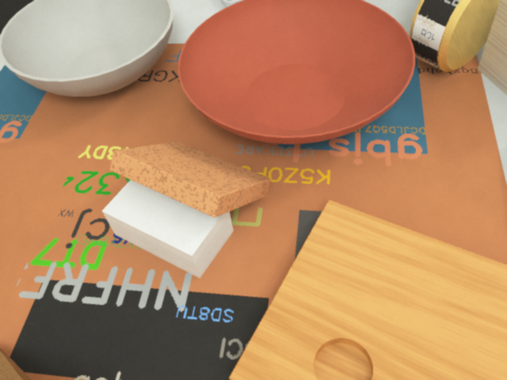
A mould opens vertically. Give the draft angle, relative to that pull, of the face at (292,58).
61 degrees
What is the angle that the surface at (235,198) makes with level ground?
90 degrees
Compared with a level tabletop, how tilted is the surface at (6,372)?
32 degrees
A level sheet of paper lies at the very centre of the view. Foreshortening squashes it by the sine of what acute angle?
51 degrees
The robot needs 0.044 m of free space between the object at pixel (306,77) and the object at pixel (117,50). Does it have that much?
nope
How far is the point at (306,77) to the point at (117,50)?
0.186 m
